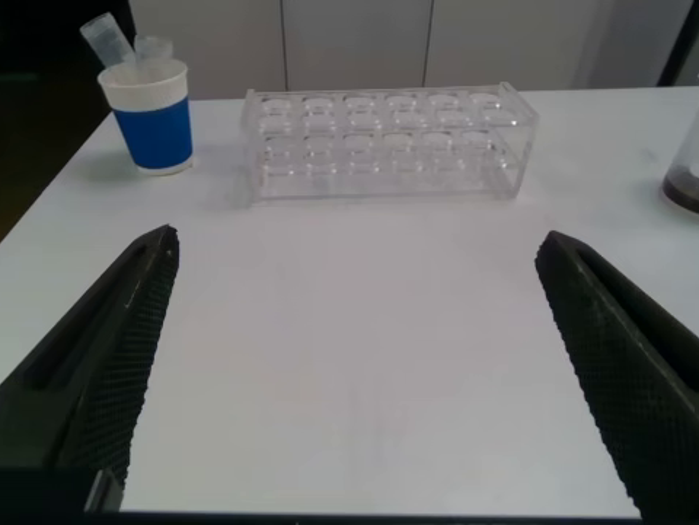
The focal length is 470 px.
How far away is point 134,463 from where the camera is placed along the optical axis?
23.4 cm

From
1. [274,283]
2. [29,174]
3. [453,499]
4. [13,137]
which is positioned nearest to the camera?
[453,499]

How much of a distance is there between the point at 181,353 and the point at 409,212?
0.22m

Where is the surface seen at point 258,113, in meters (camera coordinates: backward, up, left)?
(-0.394, 0.127, 0.078)

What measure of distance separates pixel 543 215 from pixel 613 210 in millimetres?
62

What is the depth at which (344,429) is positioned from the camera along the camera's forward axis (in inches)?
9.94

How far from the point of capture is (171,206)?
0.41 m

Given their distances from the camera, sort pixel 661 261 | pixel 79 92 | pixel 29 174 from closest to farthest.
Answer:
pixel 661 261, pixel 29 174, pixel 79 92

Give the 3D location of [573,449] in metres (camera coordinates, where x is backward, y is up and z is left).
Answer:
(-0.249, -0.096, -0.114)

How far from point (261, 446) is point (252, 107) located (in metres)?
0.28

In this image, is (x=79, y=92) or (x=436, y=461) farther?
(x=79, y=92)

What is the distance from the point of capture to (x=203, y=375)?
0.28 meters

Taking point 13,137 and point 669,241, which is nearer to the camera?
point 669,241

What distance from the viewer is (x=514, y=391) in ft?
0.90

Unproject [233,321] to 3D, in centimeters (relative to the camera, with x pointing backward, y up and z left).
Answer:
(-30.8, -3.9, 7.7)

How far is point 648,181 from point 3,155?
98.10 inches

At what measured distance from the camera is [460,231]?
38.9 cm

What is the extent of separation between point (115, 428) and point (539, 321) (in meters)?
0.29

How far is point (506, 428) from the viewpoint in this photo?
256 millimetres

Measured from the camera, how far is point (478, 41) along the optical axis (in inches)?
47.92

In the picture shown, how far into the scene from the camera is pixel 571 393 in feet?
0.90
